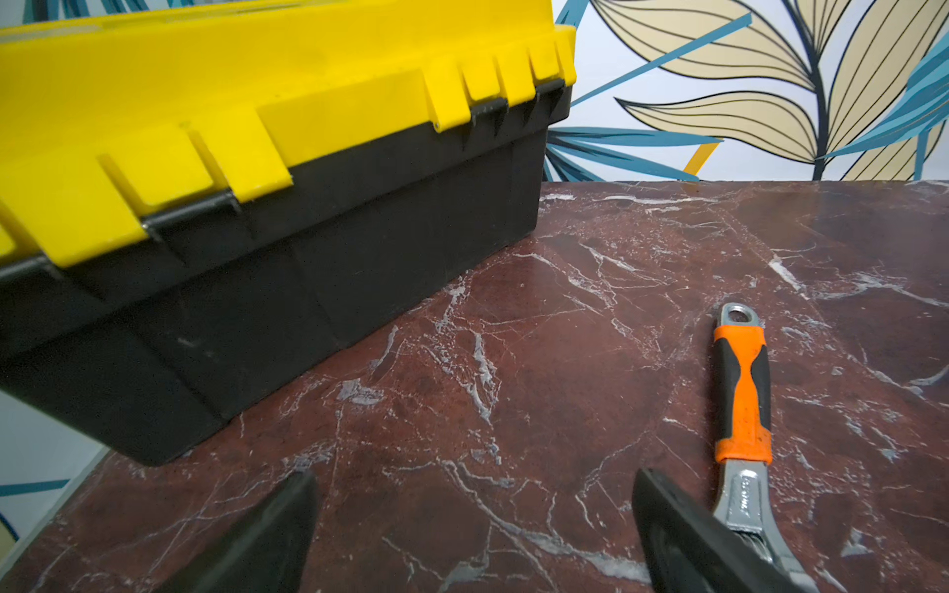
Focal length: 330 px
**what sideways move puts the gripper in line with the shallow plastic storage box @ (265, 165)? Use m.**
I'd say 0.084 m to the left.

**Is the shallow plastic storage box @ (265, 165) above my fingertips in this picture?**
Yes.

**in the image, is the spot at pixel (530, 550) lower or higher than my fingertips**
In the image, the spot at pixel (530, 550) appears lower than the fingertips.

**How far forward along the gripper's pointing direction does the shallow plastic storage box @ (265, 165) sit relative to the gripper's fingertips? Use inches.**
3.2 in forward.

